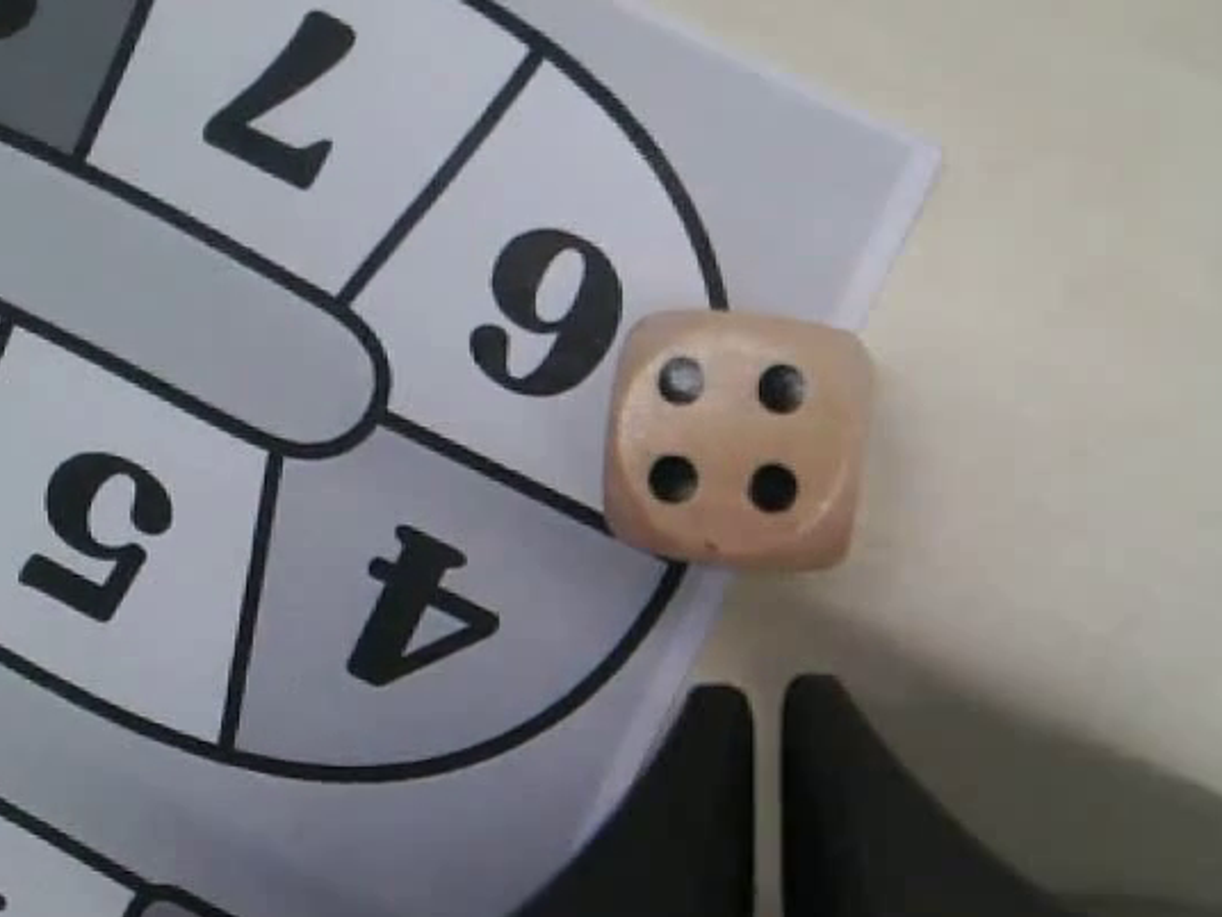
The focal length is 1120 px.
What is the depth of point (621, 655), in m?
0.16
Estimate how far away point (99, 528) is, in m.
0.16
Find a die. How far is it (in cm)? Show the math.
Pixel: (739, 411)
Endpoints: (609, 423), (862, 456)
Span in the image = √((862 − 609)² + (456 − 423)²) = 255 px
Physical span ≈ 2.9 cm
Depth = focal length × physical span / span in the image = 1120 × 2.9 / 255 = 12.7 cm
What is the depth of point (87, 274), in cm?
16.1
